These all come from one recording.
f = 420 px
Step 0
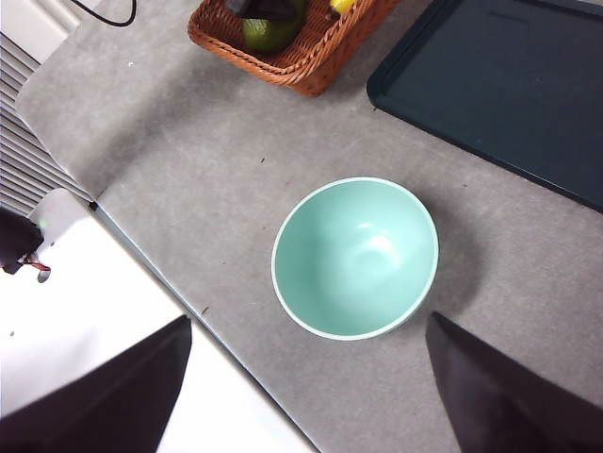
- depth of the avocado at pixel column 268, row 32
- about 18 inches
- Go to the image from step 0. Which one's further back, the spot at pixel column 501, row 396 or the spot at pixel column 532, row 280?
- the spot at pixel column 532, row 280
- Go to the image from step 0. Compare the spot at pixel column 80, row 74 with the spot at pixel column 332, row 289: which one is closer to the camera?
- the spot at pixel column 332, row 289
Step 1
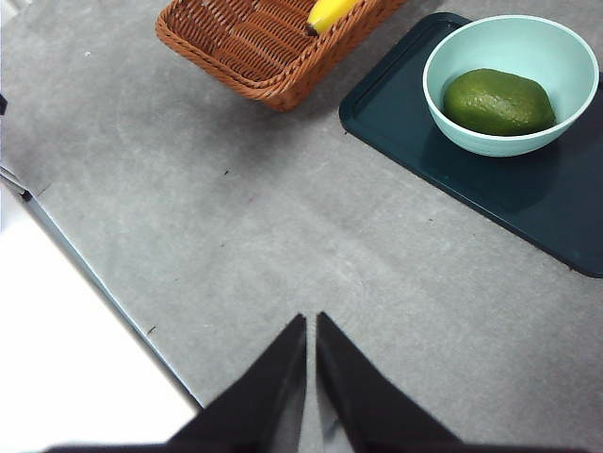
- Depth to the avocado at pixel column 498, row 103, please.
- about 12 inches
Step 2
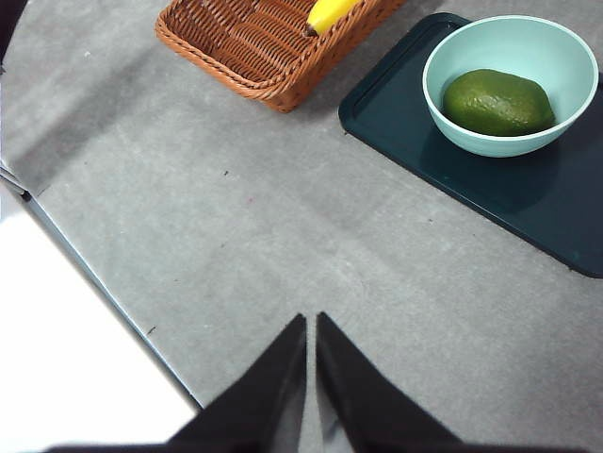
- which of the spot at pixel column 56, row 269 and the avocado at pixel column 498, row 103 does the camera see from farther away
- the spot at pixel column 56, row 269
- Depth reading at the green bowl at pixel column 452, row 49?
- about 14 inches
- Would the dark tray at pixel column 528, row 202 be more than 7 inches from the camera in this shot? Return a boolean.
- true
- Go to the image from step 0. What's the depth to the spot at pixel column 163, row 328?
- about 4 inches
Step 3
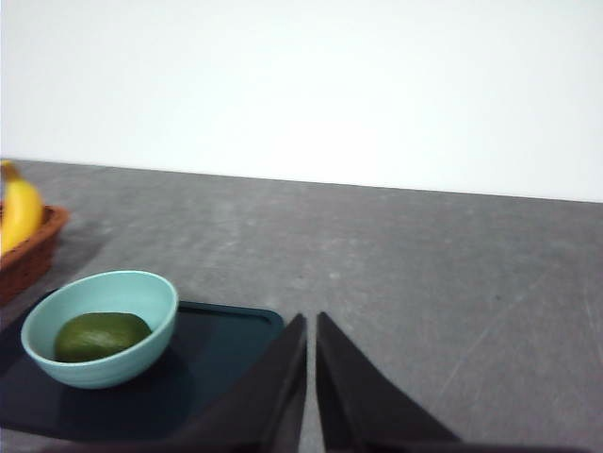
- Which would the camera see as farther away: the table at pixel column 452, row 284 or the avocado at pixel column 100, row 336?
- the table
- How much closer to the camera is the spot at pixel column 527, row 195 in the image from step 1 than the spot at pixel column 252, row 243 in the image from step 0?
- 3 inches
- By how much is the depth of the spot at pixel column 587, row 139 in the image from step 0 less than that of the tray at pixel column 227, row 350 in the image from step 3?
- 3 inches
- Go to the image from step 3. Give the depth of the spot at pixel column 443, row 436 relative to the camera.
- about 3 inches
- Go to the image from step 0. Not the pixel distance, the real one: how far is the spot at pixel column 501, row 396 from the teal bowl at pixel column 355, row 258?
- about 10 inches
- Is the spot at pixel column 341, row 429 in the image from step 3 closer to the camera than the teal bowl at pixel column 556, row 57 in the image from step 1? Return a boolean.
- true
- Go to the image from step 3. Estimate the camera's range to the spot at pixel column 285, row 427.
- about 3 inches
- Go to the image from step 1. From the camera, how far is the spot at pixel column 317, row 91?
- about 17 inches
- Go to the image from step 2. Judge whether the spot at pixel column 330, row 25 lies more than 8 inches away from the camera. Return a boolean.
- true
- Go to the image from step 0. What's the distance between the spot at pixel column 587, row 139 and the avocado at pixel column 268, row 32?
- about 12 inches
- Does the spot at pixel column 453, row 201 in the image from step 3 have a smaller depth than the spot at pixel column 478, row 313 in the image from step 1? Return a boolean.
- false
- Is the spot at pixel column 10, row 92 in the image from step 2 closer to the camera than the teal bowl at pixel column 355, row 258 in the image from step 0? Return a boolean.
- false
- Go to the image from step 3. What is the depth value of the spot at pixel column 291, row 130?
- about 28 inches
